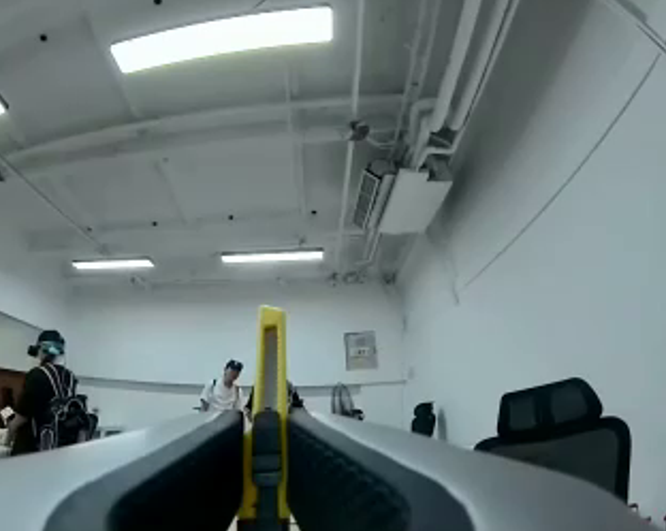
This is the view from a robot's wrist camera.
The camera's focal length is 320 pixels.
Pixel (402, 331) and pixel (306, 152) differ in depth, and the closer of them is pixel (306, 152).
Pixel (180, 227) and pixel (35, 90) differ in depth, and the closer of them is pixel (35, 90).
As far as I can tell, pixel (543, 350) is 2.1 m from the camera.
Pixel (532, 28) has a depth from the camera of 1.7 m.
From the lens, pixel (556, 224) is about 1.9 m away.
The actual distance between pixel (532, 28) and pixel (543, 350) is close to 2.1 m.
